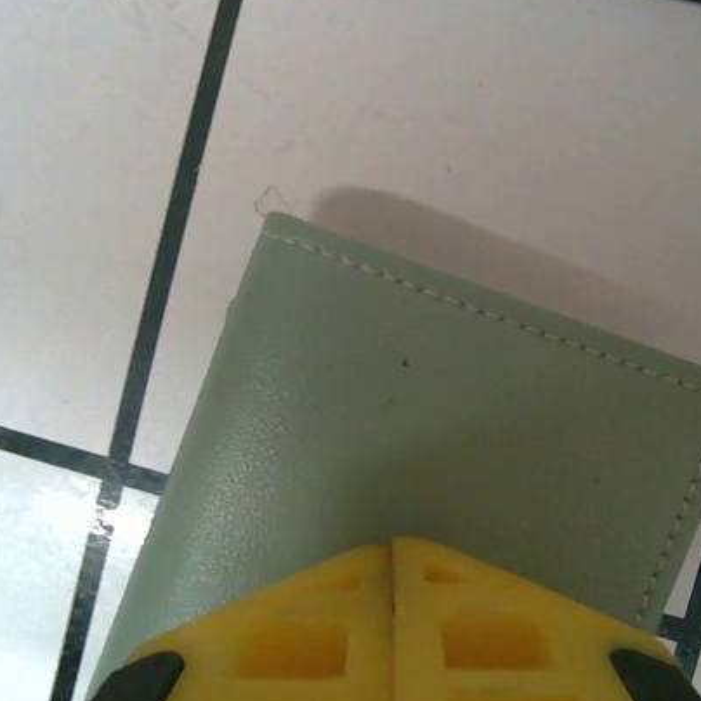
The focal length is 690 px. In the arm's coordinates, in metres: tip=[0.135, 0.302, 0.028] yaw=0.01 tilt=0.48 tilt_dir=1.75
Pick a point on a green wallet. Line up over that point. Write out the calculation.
Green wallet: pixel (387, 399)
Going straight down, the gripper lands at: (402, 538)
Gap right in the image ≈ 0.000 m
Gap up in the image ≈ 0.025 m
Image right, in the arm's axes = (cos(yaw), sin(yaw)) = (cos(0.01), sin(0.01)) = (1.000, 0.010)
Image up, in the arm's axes = (-sin(yaw), cos(yaw)) = (-0.010, 1.000)
Move = gap right × image right + gap up × image up = 0.000 × (1.000, 0.010) + 0.025 × (-0.010, 1.000) = (0.000, 0.025) m
New position = tip + move = (0.135, 0.302) + (0.000, 0.025) = (0.135, 0.327) m
Distance to move = √(0.000² + 0.025²) = 0.025 m
Lined up before the move (within 0.02 m)? 0.025 ≥ 0.02, so no
